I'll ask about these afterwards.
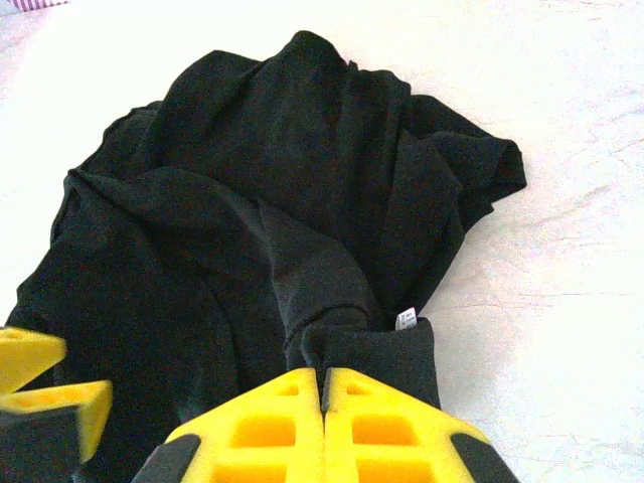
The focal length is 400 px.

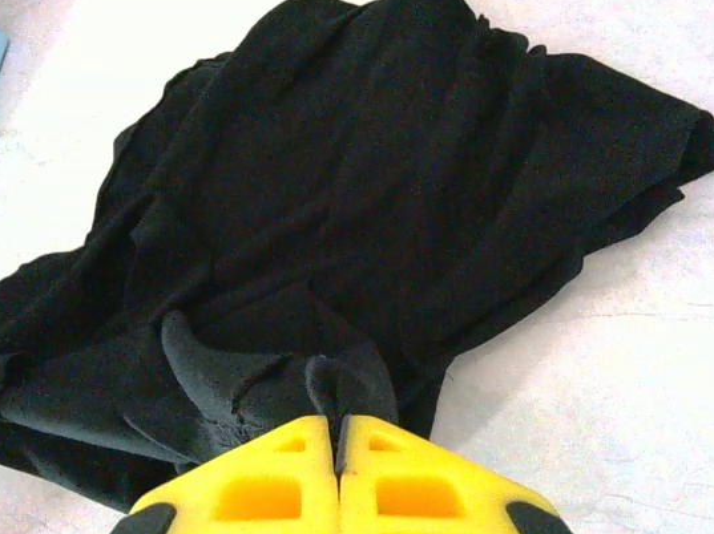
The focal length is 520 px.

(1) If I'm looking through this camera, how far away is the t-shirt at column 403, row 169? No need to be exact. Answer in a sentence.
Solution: The t-shirt at column 403, row 169 appears at a camera distance of 12 in.
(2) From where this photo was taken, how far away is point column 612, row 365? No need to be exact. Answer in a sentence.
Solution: Looking through the camera, point column 612, row 365 is about 11 in away.
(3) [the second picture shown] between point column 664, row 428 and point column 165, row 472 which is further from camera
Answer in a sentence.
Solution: Between point column 664, row 428 and point column 165, row 472, the greater distance from the camera belongs to point column 165, row 472.
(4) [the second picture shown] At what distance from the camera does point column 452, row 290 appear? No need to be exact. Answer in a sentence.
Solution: Point column 452, row 290 appears at a camera distance of 11 in.
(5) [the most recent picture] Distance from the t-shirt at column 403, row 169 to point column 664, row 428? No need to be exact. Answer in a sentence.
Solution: The actual distance between point column 664, row 428 and the t-shirt at column 403, row 169 is close to 7 in.
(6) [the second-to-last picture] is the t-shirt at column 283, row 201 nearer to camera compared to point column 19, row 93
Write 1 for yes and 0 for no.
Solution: 1
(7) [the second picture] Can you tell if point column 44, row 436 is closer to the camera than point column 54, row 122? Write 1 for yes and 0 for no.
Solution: 1
